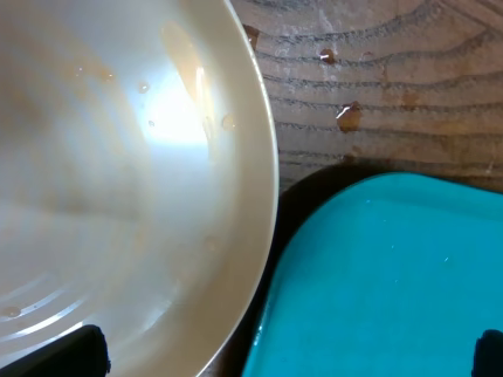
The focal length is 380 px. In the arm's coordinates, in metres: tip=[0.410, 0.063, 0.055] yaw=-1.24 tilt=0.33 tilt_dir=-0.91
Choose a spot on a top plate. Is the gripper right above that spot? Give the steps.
Top plate: pixel (68, 176)
Spot straight below the gripper: (254, 276)
Gap right in the picture ≈ -0.056 m
Gap up in the picture ≈ 0.032 m
Picture right, in the arm's axes = (cos(yaw), sin(yaw)) = (cos(-1.24), sin(-1.24)) = (0.325, -0.946)
Picture up, in the arm's axes = (-sin(yaw), cos(yaw)) = (0.946, 0.325)
Move = gap right × picture right + gap up × picture up = -0.056 × (0.325, -0.946) + 0.032 × (0.946, 0.325) = (0.012, 0.063) m
Target = tip + move = (0.410, 0.063) + (0.012, 0.063) = (0.422, 0.126) m
Length of the move = √(0.012² + 0.063²) = 0.064 m
Lined up (within 0.02 m)? 0.064 ≥ 0.02, so no
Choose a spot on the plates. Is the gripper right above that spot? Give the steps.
Plates: pixel (178, 176)
Spot straight below the gripper: (254, 276)
Gap right in the picture ≈ -0.021 m
Gap up in the picture ≈ 0.031 m
Picture right, in the arm's axes = (cos(yaw), sin(yaw)) = (cos(-1.24), sin(-1.24)) = (0.325, -0.946)
Picture up, in the arm's axes = (-sin(yaw), cos(yaw)) = (0.946, 0.325)
Move = gap right × picture right + gap up × picture up = -0.021 × (0.325, -0.946) + 0.031 × (0.946, 0.325) = (0.023, 0.030) m
Target = tip + move = (0.410, 0.063) + (0.023, 0.030) = (0.433, 0.093) m
Length of the move = √(0.023² + 0.030²) = 0.038 m
Lined up (within 0.02 m)? 0.038 ≥ 0.02, so no
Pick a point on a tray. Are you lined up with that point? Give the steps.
Tray: pixel (441, 306)
Spot straight below the gripper: (254, 276)
Gap right in the picture ≈ 0.104 m
Gap up in the picture ≈ -0.048 m
Picture right, in the arm's axes = (cos(yaw), sin(yaw)) = (cos(-1.24), sin(-1.24)) = (0.325, -0.946)
Picture up, in the arm's axes = (-sin(yaw), cos(yaw)) = (0.946, 0.325)
Move = gap right × picture right + gap up × picture up = 0.104 × (0.325, -0.946) + (-0.048) × (0.946, 0.325) = (-0.012, -0.114) m
Target = tip + move = (0.410, 0.063) + (-0.012, -0.114) = (0.398, -0.051) m
Length of the move = √((-0.012)² + (-0.114)²) = 0.115 m
Lined up (within 0.02 m)? 0.115 ≥ 0.02, so no
